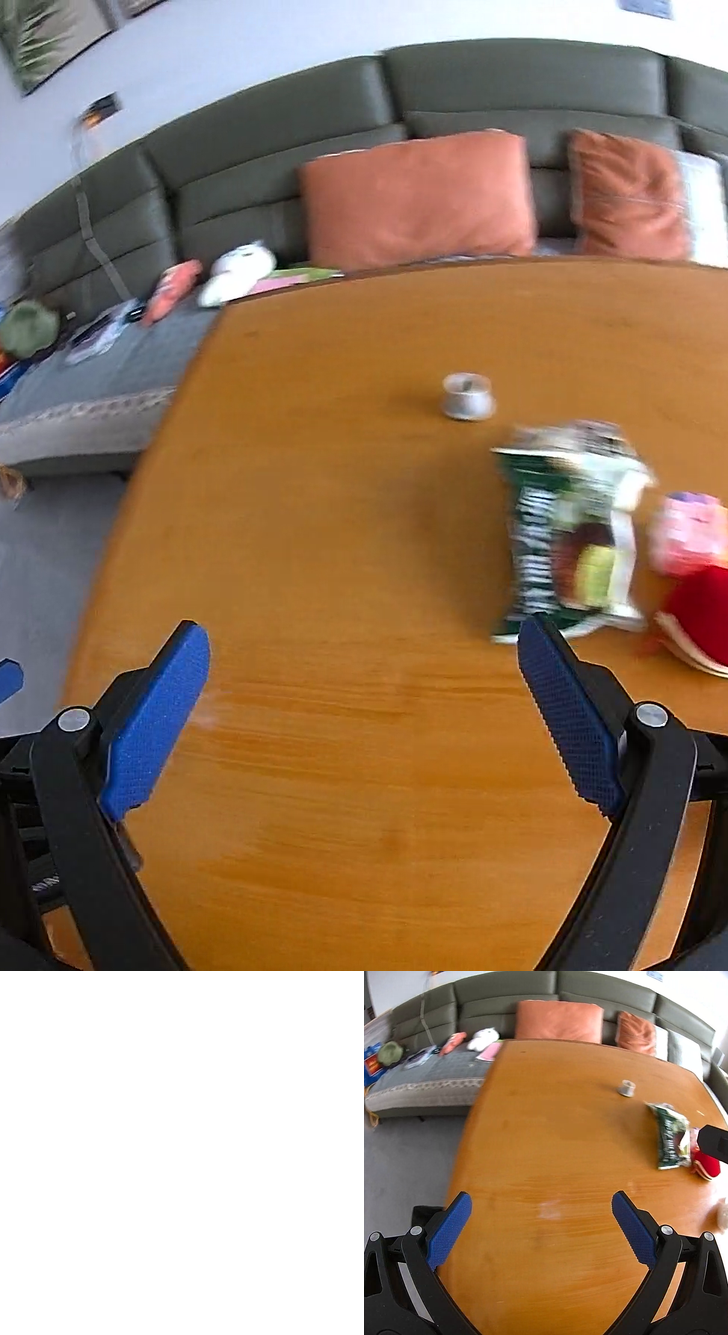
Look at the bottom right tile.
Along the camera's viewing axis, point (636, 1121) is 301 mm out.
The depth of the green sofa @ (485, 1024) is 914 mm.
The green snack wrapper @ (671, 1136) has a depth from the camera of 240 mm.
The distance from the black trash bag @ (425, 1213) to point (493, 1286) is 725 mm.
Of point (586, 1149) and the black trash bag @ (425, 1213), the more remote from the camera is the black trash bag @ (425, 1213).
